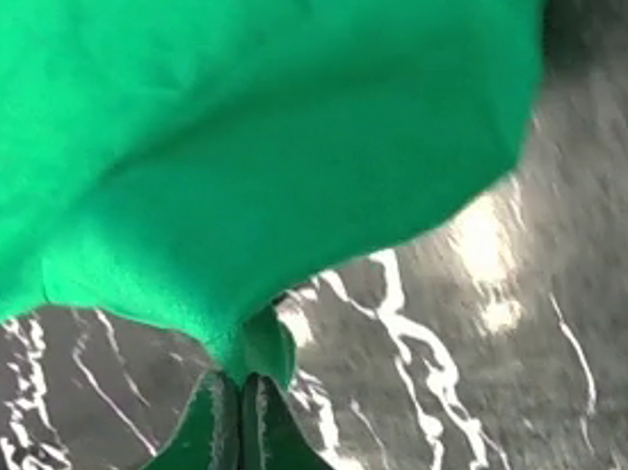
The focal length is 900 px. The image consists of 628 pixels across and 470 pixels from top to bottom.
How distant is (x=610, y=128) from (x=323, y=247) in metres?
0.08

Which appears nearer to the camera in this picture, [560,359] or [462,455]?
[560,359]

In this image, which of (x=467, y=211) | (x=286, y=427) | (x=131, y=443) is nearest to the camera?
(x=286, y=427)

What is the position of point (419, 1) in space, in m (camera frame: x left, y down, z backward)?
(-0.026, -0.059, -0.230)

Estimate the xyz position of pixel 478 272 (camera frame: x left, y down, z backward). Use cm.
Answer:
(-4.7, 1.1, -26.3)

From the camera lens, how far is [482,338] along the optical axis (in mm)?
273

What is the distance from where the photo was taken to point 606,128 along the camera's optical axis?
0.748 feet

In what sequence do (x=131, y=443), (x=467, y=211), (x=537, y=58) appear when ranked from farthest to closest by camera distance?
(x=131, y=443) > (x=467, y=211) > (x=537, y=58)

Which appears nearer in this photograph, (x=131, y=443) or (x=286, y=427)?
(x=286, y=427)

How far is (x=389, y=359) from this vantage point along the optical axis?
292 millimetres

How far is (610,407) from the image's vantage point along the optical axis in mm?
263

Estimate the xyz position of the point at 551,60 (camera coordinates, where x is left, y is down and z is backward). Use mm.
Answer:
(-58, -43, -227)

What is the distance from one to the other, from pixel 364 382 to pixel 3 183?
6.04 inches

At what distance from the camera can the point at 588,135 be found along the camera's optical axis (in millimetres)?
230

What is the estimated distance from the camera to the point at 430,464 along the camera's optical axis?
12.00 inches

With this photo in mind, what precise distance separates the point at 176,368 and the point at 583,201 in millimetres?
171

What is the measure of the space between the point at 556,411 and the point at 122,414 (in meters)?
0.18

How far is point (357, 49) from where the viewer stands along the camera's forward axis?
0.24 m

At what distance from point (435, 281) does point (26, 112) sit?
153 millimetres

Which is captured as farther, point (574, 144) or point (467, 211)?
point (467, 211)

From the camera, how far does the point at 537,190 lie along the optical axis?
0.24 m

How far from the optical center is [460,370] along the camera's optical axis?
0.924 feet

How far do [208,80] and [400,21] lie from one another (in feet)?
0.21
